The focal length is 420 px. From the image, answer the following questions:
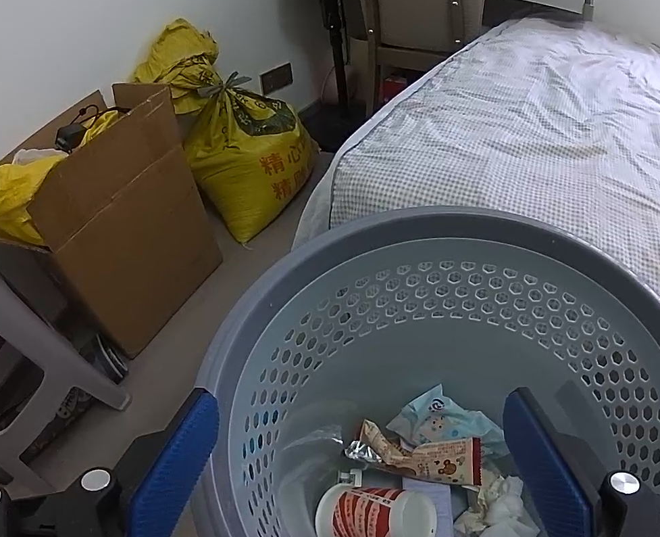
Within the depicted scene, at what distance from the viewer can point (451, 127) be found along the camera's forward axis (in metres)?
0.54

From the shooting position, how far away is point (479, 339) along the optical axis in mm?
297

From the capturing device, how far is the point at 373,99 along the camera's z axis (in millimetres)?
1384

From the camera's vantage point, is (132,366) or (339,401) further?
(132,366)

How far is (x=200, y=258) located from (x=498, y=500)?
0.97 meters

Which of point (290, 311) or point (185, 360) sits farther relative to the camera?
point (185, 360)

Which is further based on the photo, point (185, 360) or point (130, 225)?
point (185, 360)

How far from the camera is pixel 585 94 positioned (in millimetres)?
638

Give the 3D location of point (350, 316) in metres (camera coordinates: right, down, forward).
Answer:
(0.014, 0.031, 0.269)

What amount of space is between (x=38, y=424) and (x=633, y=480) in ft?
3.17

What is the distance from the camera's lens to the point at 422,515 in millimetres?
280

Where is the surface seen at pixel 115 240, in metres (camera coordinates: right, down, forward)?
(-0.464, -0.066, 0.812)

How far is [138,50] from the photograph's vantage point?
955 mm

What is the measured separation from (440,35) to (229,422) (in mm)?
1224

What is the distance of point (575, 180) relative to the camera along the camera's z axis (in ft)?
1.45

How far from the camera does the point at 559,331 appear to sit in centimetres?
25.3

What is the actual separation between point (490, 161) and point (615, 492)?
0.47 m
